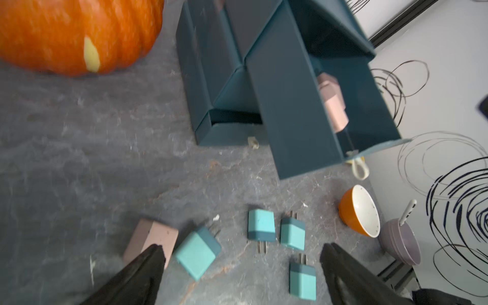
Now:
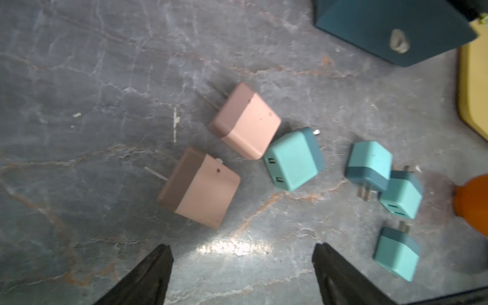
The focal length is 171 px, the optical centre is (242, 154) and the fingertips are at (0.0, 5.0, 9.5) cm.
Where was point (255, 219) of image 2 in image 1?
out of view
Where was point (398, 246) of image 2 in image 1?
[299, 276]
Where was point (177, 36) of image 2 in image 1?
[87, 201]
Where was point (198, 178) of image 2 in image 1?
out of view
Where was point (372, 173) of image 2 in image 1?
[260, 234]
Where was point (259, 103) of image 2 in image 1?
[158, 227]
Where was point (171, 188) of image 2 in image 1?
out of view
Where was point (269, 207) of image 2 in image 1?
[188, 296]
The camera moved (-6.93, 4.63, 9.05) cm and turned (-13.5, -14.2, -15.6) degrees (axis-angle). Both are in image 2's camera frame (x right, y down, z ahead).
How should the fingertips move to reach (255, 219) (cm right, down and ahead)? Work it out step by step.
In image 1: out of view, so can't triangulate
Depth ~ 15.9 cm
Right of the camera ~ 1.2 cm
Down from the camera ~ 5.7 cm
Offset = (right, down, depth) - fingertips = (1.2, 5.7, 15.9) - (0.0, 5.0, 9.5) = (1.2, 0.7, 6.4) cm
Between the fingers? no
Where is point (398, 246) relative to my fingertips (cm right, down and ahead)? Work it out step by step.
In image 1: (299, 276)
Lens distortion: small
With the camera's turn undone = (299, 276) rotated by (13.5, 14.2, 15.6) degrees = (309, 246)
Disparity in x = 309 - 398 = -89 px
Pixels from centre = 309 - 242 = 67 px
Depth = (focal length * move right - pixels from centre * move ahead) / disparity = (171 * (-6.93) - 67 * 9.05) / (-89) = (-1185.03 - 606.35) / (-89) = -1791.38 / (-89) = 20.1 cm
Right of the camera ~ 18.5 cm
Down from the camera ~ 10.1 cm
Offset = (right, down, depth) - fingertips = (18.5, 10.1, 20.1) - (0.0, 5.0, 9.5) = (18.5, 5.1, 10.6) cm
Between the fingers? no
